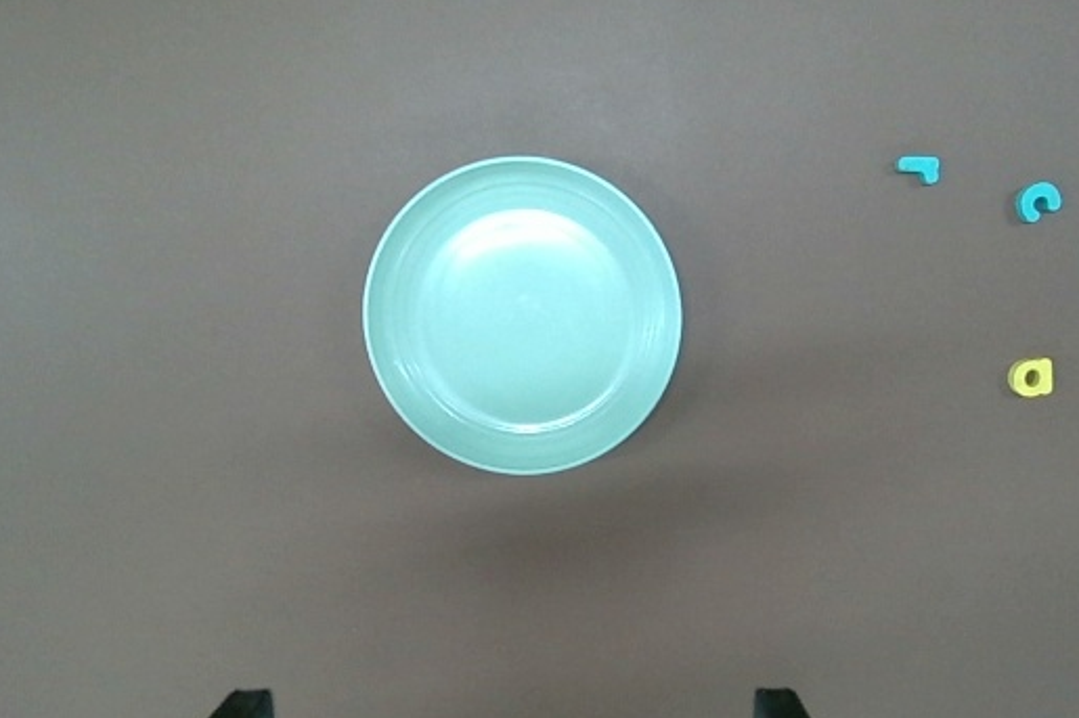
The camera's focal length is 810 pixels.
The width across the smooth mint-green plate @ 522,285 works out to 7.7 in.
The smooth mint-green plate @ 522,285 lies at roughly 20.4 in from the camera.
